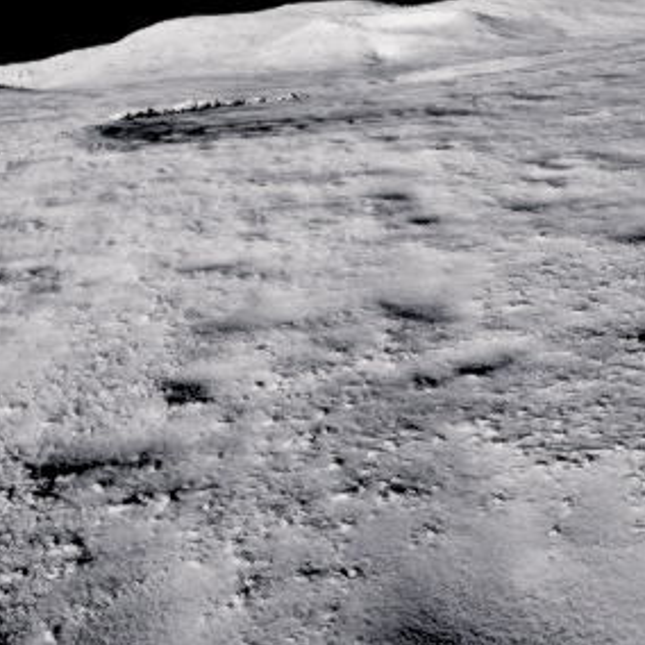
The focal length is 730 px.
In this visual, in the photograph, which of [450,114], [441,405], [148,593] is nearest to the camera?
[148,593]

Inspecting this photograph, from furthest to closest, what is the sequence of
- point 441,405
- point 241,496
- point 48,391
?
1. point 48,391
2. point 441,405
3. point 241,496

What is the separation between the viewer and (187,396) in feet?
19.7

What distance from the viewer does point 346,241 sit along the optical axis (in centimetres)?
893

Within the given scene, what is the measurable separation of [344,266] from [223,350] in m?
1.95

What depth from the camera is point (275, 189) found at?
11868mm

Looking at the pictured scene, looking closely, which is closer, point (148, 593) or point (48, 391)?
point (148, 593)

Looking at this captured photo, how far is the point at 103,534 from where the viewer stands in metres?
4.40

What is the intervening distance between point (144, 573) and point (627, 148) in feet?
29.9

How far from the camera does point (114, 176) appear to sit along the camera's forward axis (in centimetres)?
1543

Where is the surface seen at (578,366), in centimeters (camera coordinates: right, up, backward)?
(171, -27, -480)

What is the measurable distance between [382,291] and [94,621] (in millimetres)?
4062

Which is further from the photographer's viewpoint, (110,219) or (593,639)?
(110,219)

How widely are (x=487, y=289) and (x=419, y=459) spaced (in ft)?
8.69

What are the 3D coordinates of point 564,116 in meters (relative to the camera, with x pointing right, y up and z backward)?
(4.70, 3.99, -13.18)

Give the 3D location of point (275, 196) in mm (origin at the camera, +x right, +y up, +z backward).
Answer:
(-701, 2043, -11492)

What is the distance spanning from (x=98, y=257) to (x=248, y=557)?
733 cm

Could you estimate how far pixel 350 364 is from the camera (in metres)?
5.86

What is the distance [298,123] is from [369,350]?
1388 centimetres

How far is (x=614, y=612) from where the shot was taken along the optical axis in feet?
9.36

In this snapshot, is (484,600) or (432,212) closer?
(484,600)

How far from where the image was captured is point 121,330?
770 cm

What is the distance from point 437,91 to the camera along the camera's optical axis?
25967mm
